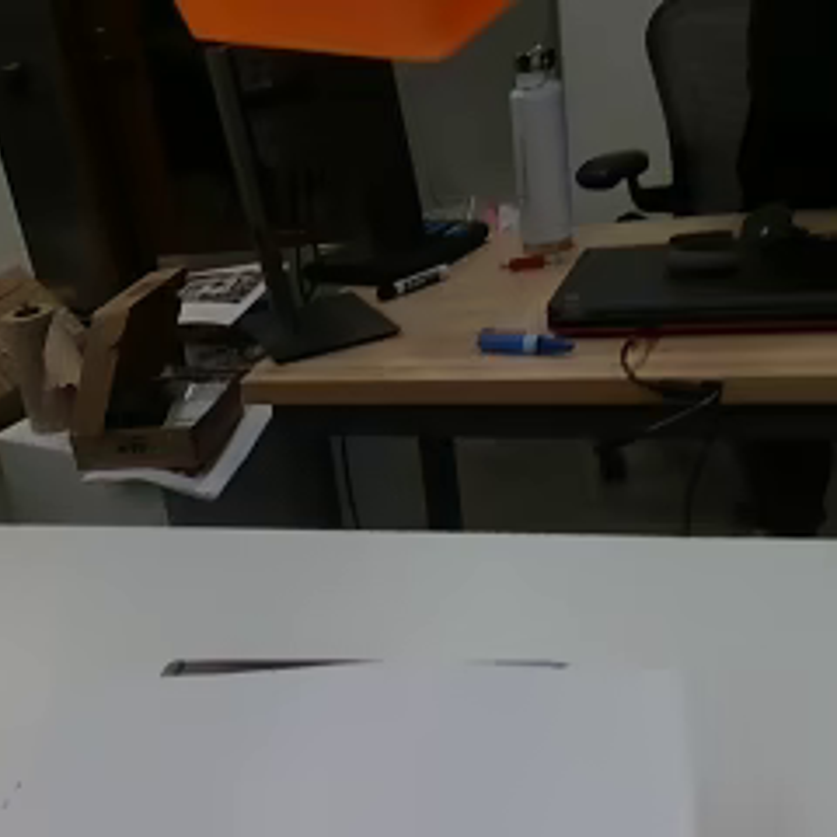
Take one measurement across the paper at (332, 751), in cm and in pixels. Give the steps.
Real size ~ 20.3 cm
Opposite edges: (43, 751), (685, 751)
Size in the image = 685 - 43 = 642 px
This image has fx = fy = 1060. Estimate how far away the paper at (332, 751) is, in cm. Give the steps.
Distance = focal length * real size / size in the image = 1060 * 20.3 / 642 = 33.5 cm
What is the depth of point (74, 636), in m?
0.601
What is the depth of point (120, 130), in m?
3.934
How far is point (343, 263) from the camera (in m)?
1.559
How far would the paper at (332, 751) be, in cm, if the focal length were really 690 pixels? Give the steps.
Distance = focal length * real size / size in the image = 690 * 20.3 / 642 = 21.8 cm
